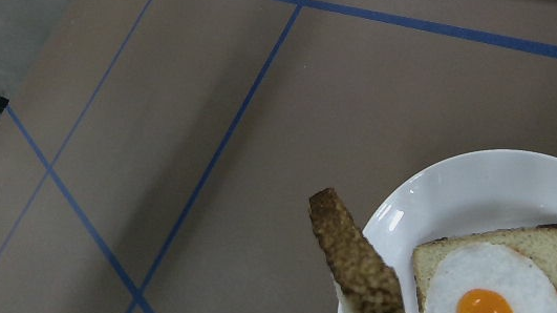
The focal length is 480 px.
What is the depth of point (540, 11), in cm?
39.7
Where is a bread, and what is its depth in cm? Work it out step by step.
Pixel: (367, 283)
Opposite edges: (337, 283), (384, 264)
Size in the image = √((384 − 337)² + (283 − 264)²) = 51 px
Physical size ≈ 1.5 cm
Distance from the camera = focal length × physical size ÷ size in the image = 480 × 1.5 ÷ 51 = 14.1 cm
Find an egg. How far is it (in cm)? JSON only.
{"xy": [491, 301], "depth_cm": 29.5}
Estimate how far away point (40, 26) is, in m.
1.167
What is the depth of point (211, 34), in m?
0.705
